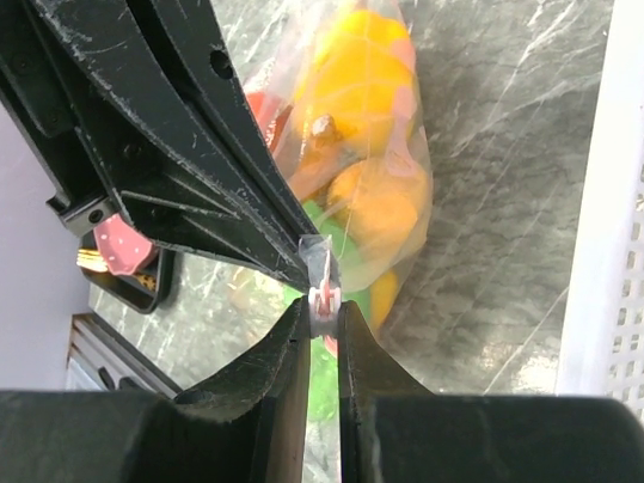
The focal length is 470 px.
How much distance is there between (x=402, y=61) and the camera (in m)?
0.266

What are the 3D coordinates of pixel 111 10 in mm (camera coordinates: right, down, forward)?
(-56, -61, 128)

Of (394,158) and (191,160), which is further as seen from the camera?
(394,158)

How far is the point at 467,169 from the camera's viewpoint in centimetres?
30.5

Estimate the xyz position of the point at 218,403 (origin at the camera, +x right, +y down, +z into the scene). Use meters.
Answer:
(-0.016, 0.024, 0.070)

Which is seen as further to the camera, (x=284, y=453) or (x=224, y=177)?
(x=224, y=177)

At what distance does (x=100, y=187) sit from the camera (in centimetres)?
18.3

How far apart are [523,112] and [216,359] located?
374 millimetres

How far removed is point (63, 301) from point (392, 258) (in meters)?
0.679

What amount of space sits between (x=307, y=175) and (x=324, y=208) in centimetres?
2.0

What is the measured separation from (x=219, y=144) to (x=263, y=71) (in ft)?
1.084

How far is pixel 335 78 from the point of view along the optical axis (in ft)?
0.840

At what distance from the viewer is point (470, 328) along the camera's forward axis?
29.9cm

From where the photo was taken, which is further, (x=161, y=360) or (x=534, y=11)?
(x=161, y=360)

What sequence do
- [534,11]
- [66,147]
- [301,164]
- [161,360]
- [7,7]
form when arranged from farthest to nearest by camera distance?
[161,360]
[534,11]
[301,164]
[66,147]
[7,7]

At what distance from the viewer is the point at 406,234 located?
0.783 ft

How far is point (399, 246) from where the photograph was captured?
9.37 inches

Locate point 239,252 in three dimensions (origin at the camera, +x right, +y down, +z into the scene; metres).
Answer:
(-0.031, 0.004, 0.177)

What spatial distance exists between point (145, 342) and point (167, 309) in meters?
0.074

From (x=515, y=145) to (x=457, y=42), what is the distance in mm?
85

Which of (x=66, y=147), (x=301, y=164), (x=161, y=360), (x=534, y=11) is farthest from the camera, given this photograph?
(x=161, y=360)

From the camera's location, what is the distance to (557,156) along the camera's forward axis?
0.267 metres

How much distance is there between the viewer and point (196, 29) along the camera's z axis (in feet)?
0.474
